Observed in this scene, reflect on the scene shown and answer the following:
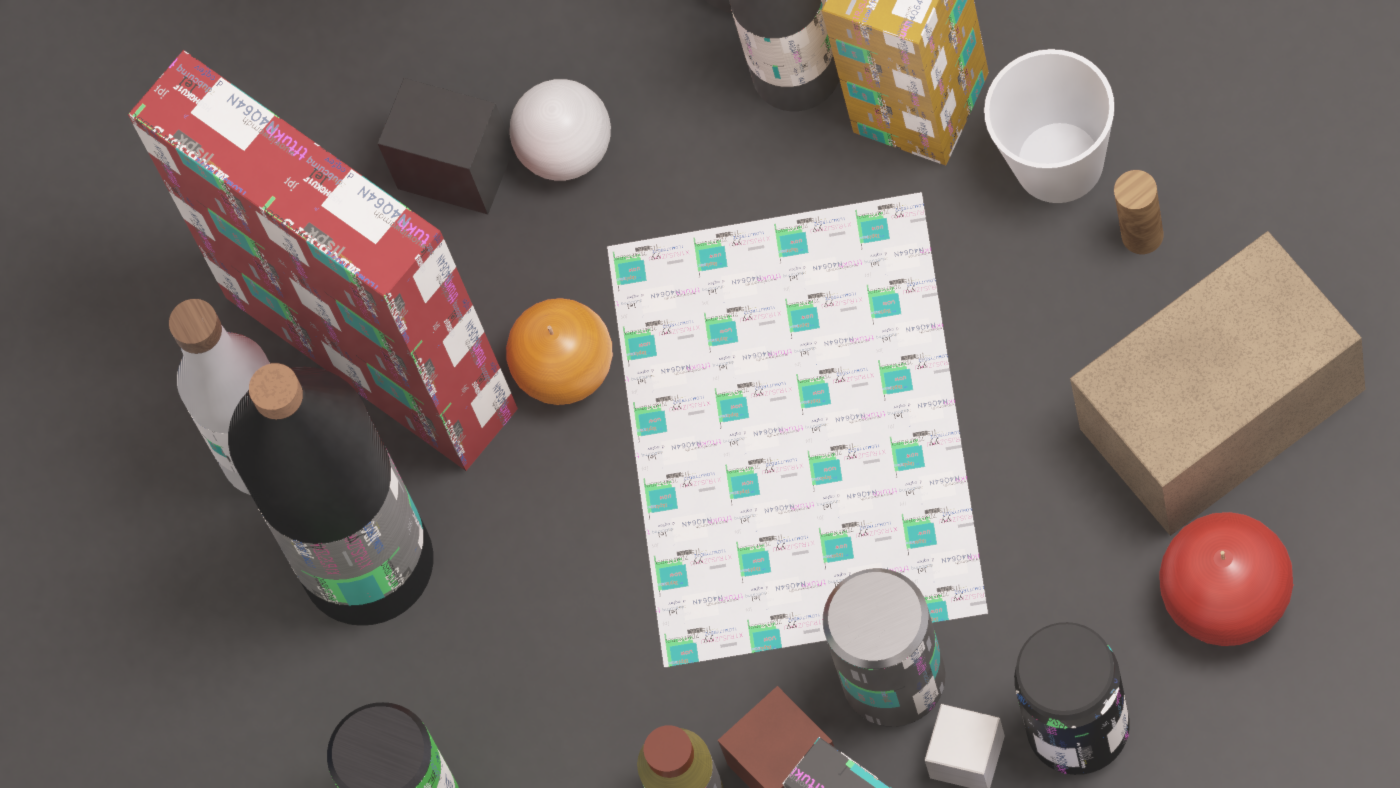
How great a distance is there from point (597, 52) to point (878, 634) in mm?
517

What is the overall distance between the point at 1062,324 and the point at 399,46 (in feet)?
1.623

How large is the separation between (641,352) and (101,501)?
1.206 feet

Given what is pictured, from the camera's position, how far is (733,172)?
394.8 centimetres

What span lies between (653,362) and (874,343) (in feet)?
0.477

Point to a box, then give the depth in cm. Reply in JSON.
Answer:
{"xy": [908, 69], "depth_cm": 380.0}

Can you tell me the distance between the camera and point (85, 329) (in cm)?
396.8

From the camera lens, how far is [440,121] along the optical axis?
3.906 metres

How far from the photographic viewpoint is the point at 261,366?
378.0 centimetres

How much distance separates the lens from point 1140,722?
3.773 m

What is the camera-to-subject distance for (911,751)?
3.785 m

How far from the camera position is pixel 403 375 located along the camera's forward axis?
3.775 m

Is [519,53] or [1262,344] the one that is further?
[519,53]

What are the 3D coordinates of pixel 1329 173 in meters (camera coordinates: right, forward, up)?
(0.410, 3.893, 0.144)

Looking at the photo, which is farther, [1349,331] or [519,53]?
[519,53]

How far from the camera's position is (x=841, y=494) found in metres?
3.855

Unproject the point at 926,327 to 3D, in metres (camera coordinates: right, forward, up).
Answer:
(0.147, 3.890, 0.043)
